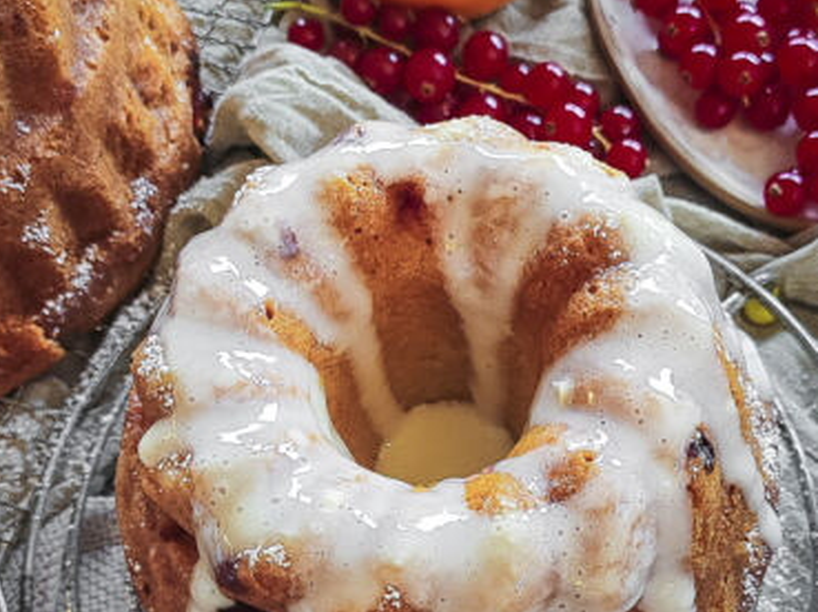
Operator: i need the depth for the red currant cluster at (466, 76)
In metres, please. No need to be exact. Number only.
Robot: 0.56
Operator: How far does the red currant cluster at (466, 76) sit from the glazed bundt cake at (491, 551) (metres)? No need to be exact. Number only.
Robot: 0.20
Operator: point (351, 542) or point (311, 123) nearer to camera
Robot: point (351, 542)
